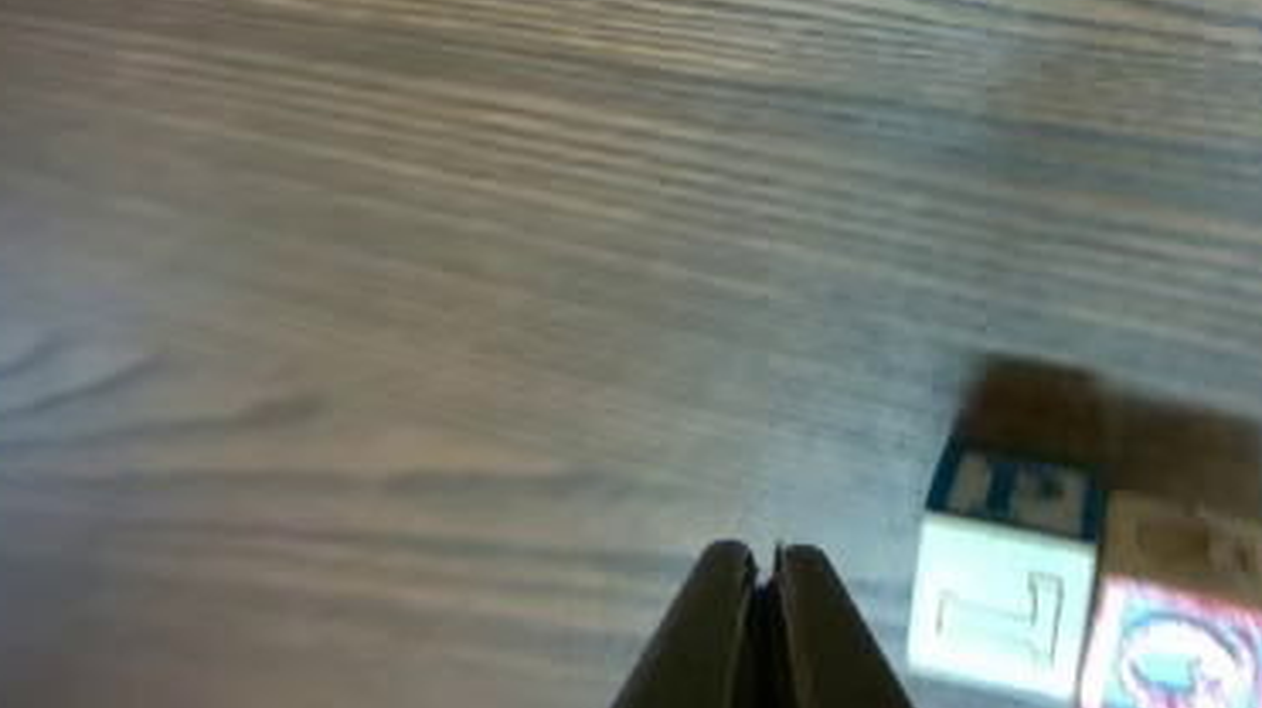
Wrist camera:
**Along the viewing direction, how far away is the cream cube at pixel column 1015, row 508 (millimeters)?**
The camera is 193 mm from the cream cube at pixel column 1015, row 508.

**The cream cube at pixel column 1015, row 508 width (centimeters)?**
Just about 2.9 cm.

